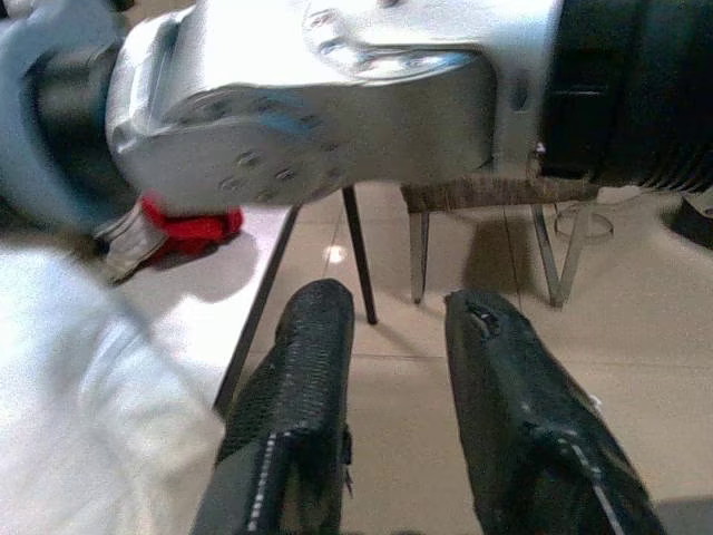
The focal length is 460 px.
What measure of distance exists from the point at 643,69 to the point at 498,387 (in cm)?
7.7

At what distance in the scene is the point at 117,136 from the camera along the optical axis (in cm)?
11.8

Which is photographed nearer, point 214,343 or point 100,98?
point 100,98

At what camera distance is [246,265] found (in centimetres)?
33.4

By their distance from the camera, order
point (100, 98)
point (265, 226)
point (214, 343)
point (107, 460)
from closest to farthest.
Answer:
1. point (100, 98)
2. point (107, 460)
3. point (214, 343)
4. point (265, 226)

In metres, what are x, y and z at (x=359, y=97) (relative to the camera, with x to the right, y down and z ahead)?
(0.000, -0.040, 0.102)

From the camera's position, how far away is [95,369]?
10.87 inches

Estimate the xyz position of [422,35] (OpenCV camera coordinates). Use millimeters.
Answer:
(14, -51, 97)

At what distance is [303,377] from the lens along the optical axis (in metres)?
0.064

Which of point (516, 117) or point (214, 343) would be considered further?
point (214, 343)

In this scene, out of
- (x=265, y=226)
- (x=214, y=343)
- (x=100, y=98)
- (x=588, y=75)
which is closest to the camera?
(x=588, y=75)

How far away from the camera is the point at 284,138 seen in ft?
0.379

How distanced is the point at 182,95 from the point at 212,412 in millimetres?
190

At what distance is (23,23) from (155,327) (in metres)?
0.211

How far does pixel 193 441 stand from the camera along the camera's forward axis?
0.785 ft

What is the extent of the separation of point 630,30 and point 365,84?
0.056 m

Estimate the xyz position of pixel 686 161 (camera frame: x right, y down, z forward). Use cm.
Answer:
(7.6, -2.6, 10.3)

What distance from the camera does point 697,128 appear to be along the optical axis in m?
0.098

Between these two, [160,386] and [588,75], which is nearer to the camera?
[588,75]

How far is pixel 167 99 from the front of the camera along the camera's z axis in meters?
0.113

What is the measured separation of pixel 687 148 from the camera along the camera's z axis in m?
0.101
